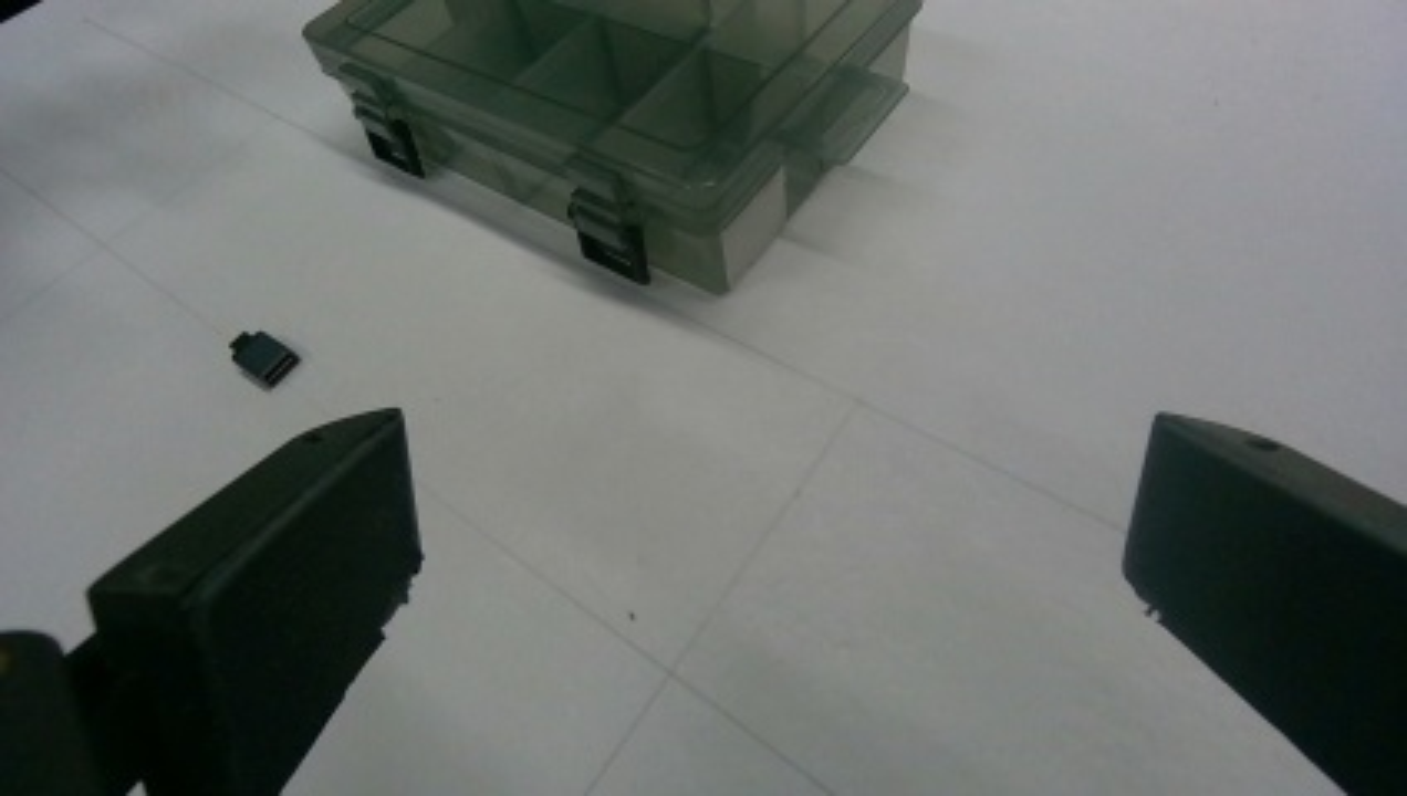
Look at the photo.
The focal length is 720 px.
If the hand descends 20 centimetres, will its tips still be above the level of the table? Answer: no
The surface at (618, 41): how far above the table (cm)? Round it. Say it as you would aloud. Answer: four centimetres
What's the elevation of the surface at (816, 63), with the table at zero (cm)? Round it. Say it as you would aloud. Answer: five centimetres
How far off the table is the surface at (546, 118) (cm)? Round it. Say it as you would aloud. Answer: five centimetres
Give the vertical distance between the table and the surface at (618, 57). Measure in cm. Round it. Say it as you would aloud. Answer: three centimetres
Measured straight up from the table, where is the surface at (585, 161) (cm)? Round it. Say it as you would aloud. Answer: five centimetres
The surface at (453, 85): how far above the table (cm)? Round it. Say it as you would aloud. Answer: five centimetres
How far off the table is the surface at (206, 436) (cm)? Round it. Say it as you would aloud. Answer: zero centimetres
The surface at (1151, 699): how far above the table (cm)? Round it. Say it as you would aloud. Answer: zero centimetres
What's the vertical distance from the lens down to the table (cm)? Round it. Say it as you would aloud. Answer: nineteen centimetres
